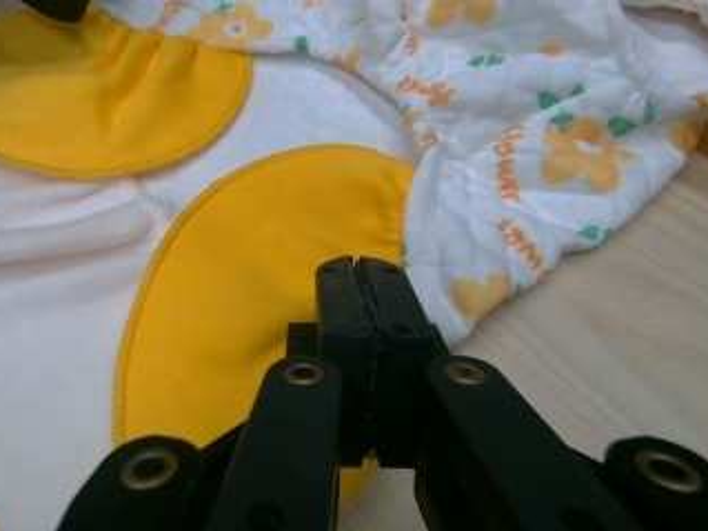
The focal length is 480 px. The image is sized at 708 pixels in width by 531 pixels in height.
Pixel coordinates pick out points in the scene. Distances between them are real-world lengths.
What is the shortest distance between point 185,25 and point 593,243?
0.167m

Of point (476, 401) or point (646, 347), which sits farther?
point (646, 347)

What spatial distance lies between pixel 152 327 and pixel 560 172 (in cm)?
12.9

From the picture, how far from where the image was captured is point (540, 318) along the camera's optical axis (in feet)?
0.463

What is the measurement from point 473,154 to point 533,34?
4.5cm

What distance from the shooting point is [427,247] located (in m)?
0.136

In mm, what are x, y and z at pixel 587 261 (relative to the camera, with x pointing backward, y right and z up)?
(-151, 70, 1)

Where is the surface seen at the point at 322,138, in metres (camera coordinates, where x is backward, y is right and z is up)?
(-0.166, -0.011, 0.044)

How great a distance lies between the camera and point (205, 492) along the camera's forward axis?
0.180 ft

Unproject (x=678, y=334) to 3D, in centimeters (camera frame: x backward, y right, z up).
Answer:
(-14.2, 9.0, -1.9)

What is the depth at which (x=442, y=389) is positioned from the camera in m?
0.067

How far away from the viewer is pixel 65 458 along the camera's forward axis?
11.3 centimetres

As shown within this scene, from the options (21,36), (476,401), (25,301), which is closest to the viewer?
(476,401)

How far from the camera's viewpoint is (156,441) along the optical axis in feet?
0.190

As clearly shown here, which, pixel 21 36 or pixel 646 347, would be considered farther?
pixel 21 36

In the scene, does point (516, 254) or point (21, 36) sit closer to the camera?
point (516, 254)

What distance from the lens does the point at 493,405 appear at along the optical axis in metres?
0.063

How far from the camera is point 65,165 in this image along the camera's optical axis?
147 millimetres

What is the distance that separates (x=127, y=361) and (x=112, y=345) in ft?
0.040

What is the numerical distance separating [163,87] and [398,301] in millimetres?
132

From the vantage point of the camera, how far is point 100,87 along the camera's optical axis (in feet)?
0.533

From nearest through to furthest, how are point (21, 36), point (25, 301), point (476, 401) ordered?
1. point (476, 401)
2. point (25, 301)
3. point (21, 36)

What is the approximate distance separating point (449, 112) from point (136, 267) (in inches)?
4.32
